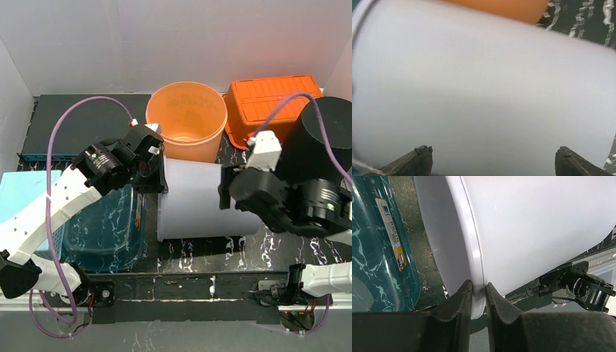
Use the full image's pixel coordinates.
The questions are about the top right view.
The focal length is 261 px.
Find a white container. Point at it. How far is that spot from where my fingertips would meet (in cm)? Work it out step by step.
Where the fingertips would meet: pixel (491, 151), depth ≈ 14.9 cm
White container: pixel (491, 94), depth ≈ 24.7 cm
Forward = object depth − fingertip depth = 24.7 − 14.9 = 9.8 cm
Right of the fingertips ≈ -0.6 cm
Down from the fingertips ≈ -4.3 cm
Straight-line distance = √(forward² + right² + down²) = √(9.8² + (-0.6)² + (-4.3)²) = 10.7 cm
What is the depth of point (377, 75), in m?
0.235
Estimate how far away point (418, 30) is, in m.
0.245
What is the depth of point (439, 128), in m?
0.253
